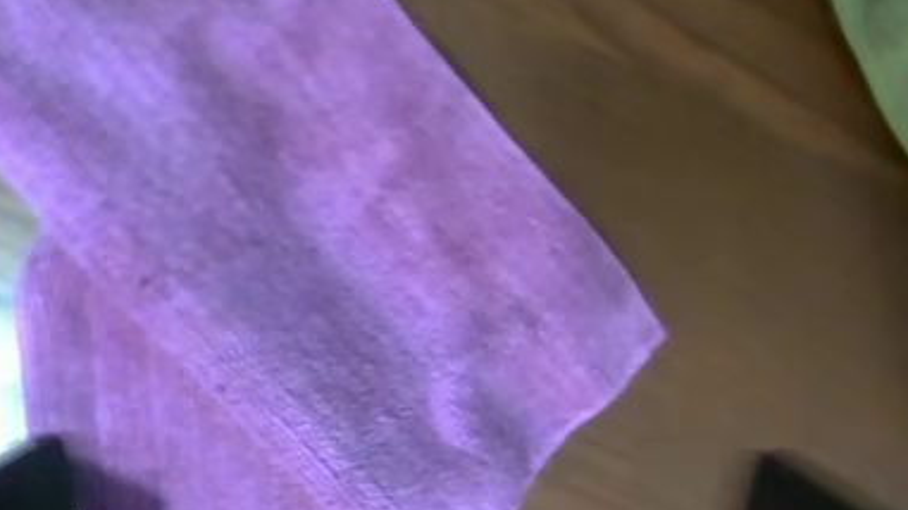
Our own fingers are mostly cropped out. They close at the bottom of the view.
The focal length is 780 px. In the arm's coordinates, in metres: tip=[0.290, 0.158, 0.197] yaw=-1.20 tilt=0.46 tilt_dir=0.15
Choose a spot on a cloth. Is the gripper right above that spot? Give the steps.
Cloth: pixel (334, 318)
Spot straight below the gripper: (350, 322)
Gap right in the picture ~ -0.006 m
Gap up in the picture ~ 0.002 m
Picture right, in the arm's axes = (cos(yaw), sin(yaw)) = (cos(-1.20), sin(-1.20)) = (0.362, -0.932)
Picture up, in the arm's axes = (-sin(yaw), cos(yaw)) = (0.932, 0.362)
Move = gap right * picture right + gap up * picture up = -0.006 * (0.362, -0.932) + 0.002 * (0.932, 0.362) = (0.000, 0.006) m
Target = tip + move = (0.290, 0.158) + (0.000, 0.006) = (0.290, 0.164) m
Length of the move = sqrt(0.000**2 + 0.006**2) = 0.006 m
Lined up (within 0.02 m)? 0.006 < 0.02, so yes
